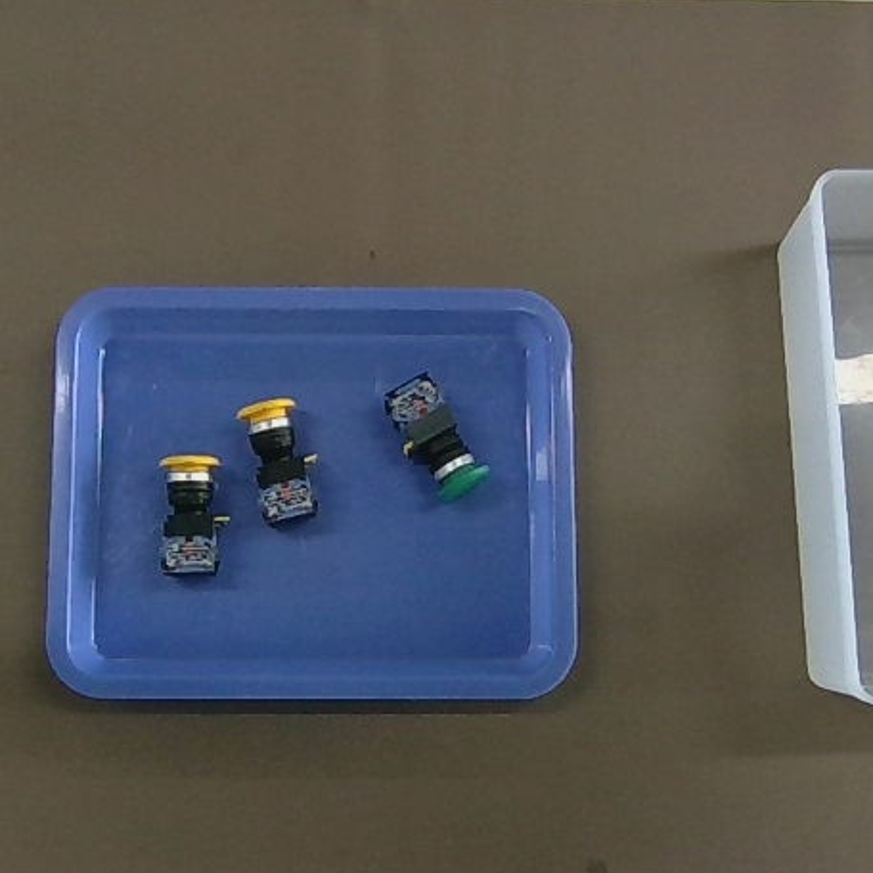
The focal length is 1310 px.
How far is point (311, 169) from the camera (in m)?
0.92
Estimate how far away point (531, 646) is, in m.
0.86
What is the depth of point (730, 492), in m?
0.89
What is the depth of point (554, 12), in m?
0.93
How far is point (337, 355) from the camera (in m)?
0.89
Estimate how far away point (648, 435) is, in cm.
88.9
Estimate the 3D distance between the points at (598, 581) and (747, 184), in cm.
30.1
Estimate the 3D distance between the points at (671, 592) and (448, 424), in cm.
18.7
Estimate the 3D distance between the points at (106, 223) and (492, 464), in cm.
31.3
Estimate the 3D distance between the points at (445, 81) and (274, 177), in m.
0.14
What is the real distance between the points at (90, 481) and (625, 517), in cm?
35.7
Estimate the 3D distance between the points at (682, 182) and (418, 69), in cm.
20.2
